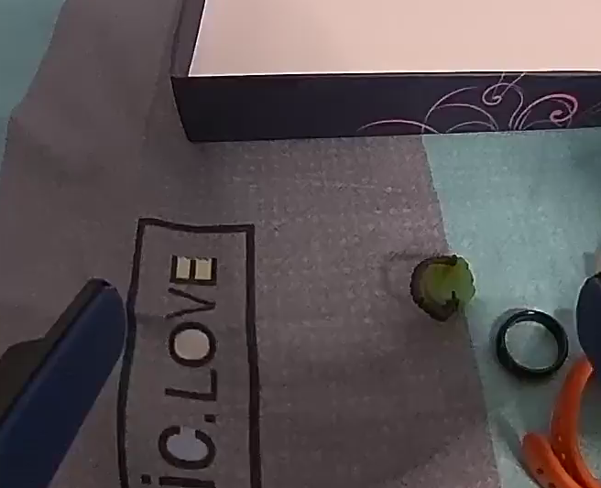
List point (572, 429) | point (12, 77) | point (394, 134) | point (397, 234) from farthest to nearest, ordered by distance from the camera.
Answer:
point (12, 77) → point (394, 134) → point (397, 234) → point (572, 429)

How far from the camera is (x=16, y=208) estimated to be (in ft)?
0.627

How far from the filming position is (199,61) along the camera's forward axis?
22.9cm

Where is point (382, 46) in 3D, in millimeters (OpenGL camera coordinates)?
(35, 85, -231)

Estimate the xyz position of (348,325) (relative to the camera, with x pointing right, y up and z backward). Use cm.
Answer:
(1.4, -2.4, -16.6)

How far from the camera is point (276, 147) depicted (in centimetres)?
20.5

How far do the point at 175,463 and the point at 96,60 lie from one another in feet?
0.581

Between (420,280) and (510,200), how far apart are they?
0.177 feet

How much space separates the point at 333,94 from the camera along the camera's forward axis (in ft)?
0.611

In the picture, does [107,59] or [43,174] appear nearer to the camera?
[43,174]

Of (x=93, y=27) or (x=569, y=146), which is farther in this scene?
(x=93, y=27)

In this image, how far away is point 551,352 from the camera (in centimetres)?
15.7

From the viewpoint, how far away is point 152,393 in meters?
0.155

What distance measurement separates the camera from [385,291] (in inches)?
6.78

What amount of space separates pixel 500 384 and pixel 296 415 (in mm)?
58

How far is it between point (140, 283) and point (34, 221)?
0.167 feet

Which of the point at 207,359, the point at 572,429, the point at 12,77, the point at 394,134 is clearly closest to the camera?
the point at 572,429

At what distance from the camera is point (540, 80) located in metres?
0.179

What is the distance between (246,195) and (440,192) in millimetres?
67

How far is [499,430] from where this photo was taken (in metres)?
0.145

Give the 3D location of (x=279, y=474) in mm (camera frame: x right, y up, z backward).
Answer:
(-6, -62, -142)

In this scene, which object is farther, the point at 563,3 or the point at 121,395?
the point at 563,3

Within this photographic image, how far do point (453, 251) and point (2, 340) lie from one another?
14.9 cm
